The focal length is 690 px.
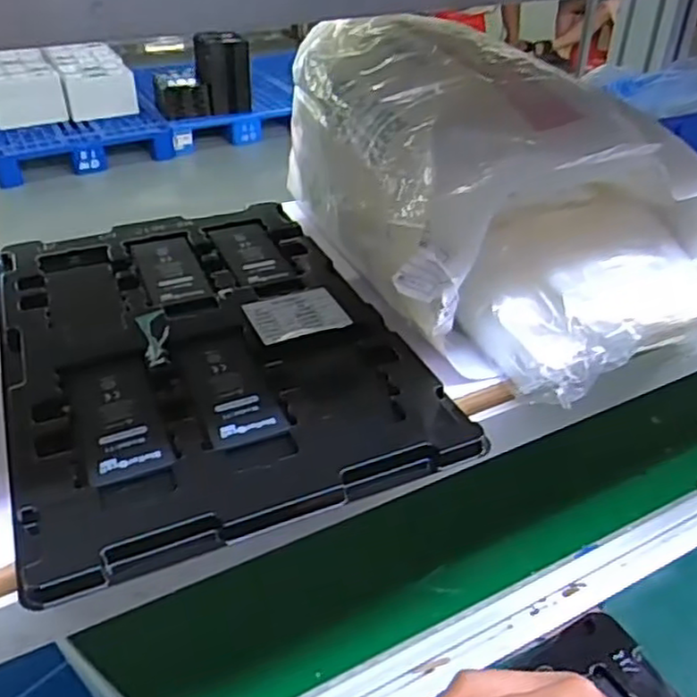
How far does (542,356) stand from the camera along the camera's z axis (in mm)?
407

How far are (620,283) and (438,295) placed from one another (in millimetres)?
122

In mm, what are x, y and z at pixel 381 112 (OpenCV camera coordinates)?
(21, -154, 443)

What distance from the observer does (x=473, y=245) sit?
0.36 m

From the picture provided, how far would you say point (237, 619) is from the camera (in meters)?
0.64

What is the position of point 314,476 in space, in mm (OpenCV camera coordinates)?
(-17, 63, 341)

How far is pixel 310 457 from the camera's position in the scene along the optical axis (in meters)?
0.35

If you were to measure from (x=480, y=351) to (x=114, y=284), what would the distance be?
0.26 m

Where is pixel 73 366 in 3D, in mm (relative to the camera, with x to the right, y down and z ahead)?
(-163, 11, 410)

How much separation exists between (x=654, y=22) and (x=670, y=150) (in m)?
0.42

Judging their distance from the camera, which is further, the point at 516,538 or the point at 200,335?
the point at 516,538

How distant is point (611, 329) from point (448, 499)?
0.28 m

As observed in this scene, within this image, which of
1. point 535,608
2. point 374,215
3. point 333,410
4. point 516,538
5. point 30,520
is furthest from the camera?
point 516,538

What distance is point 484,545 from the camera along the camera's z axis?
62.3 centimetres

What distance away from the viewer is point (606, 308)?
1.309ft

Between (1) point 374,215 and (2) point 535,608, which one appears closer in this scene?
(1) point 374,215

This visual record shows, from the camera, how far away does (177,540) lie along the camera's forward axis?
31.4cm

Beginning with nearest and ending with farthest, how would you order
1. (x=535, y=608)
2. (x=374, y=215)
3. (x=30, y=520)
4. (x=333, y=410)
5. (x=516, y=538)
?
(x=30, y=520), (x=333, y=410), (x=374, y=215), (x=535, y=608), (x=516, y=538)

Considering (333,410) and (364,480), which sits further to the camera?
(333,410)

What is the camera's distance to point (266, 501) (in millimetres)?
329

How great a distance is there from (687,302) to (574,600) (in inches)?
10.64

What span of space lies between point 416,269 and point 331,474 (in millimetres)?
112

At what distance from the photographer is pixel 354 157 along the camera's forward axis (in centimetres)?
46.1
